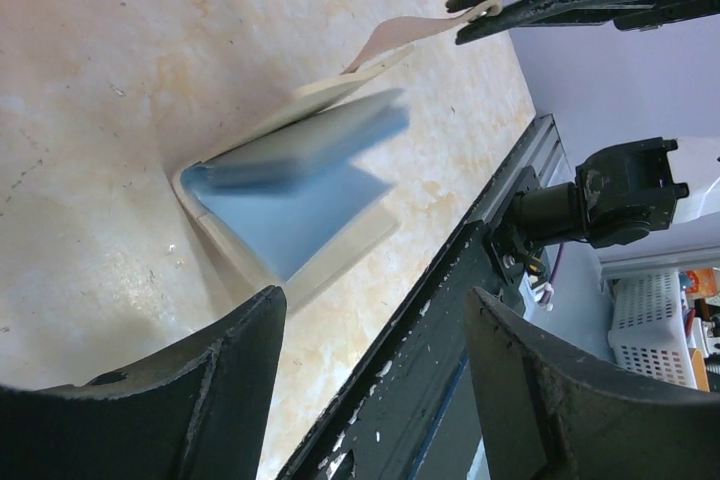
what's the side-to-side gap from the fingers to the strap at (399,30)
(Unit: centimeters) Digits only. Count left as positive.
-1.0
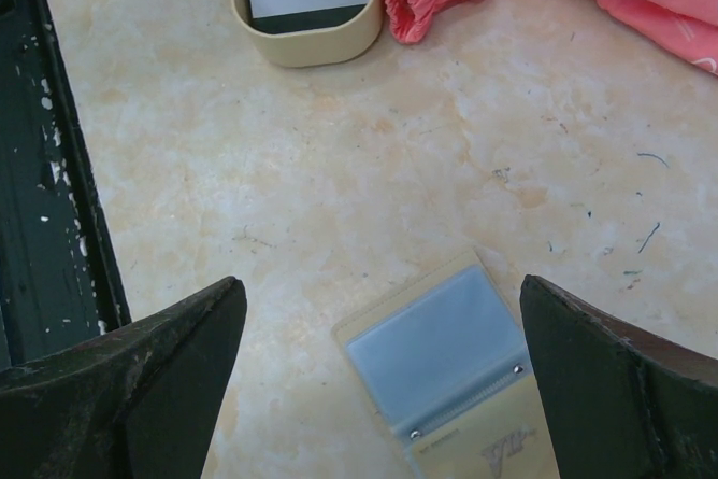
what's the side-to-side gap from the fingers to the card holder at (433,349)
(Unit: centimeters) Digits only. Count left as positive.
-2.7
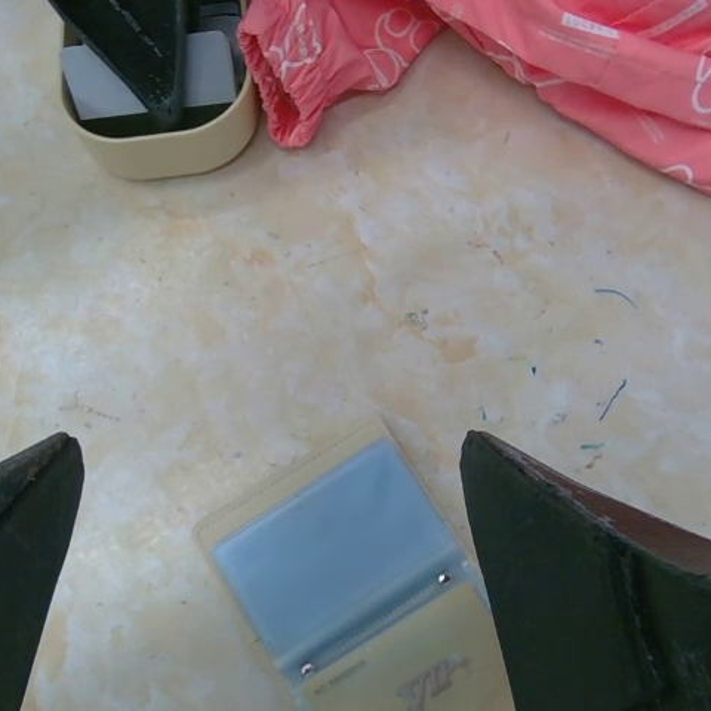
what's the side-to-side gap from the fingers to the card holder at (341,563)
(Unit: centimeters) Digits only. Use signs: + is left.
-2.8
